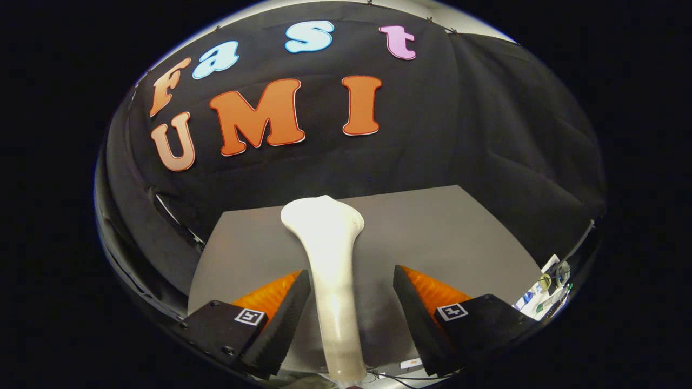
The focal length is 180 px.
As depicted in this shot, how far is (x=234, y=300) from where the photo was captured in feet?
0.52

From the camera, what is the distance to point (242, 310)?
0.212ft

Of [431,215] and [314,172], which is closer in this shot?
[431,215]

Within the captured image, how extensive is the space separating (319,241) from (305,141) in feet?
2.06

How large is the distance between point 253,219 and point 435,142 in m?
1.02

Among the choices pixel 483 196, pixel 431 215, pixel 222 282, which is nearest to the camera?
pixel 222 282

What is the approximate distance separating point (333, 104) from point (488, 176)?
890 millimetres

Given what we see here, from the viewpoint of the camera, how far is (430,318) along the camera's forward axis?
0.07 meters

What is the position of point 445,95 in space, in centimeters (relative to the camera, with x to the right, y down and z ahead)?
(54.6, -70.3, 73.0)

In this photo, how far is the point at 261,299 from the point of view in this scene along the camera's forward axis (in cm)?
9.0

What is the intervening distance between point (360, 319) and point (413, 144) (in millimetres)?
951

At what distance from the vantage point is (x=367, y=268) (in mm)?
210

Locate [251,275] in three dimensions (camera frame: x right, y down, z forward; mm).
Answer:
(-139, 117, 198)

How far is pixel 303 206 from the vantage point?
267 millimetres

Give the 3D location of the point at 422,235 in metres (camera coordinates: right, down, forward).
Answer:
(0.109, 0.060, 0.251)

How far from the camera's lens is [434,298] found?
8.8cm

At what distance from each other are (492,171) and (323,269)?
3.244 ft

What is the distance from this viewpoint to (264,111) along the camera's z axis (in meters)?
0.55

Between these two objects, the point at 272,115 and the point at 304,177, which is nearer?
the point at 272,115

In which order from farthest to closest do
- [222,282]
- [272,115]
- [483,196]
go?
[483,196], [272,115], [222,282]

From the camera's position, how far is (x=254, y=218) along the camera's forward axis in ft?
1.00

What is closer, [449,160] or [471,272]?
[471,272]

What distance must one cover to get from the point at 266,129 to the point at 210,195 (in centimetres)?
46.2
